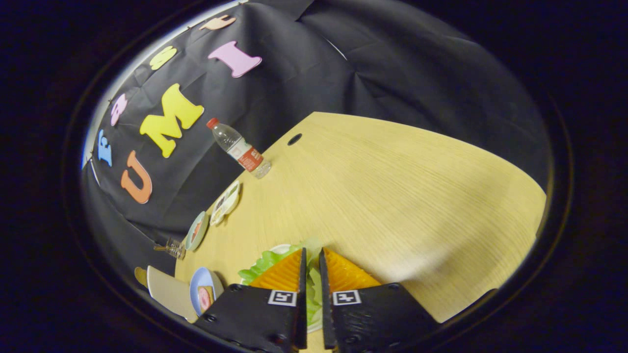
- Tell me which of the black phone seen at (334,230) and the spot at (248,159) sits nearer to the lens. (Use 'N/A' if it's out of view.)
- N/A
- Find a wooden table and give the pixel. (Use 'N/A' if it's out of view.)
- (392,196)
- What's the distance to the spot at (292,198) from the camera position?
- 27 cm
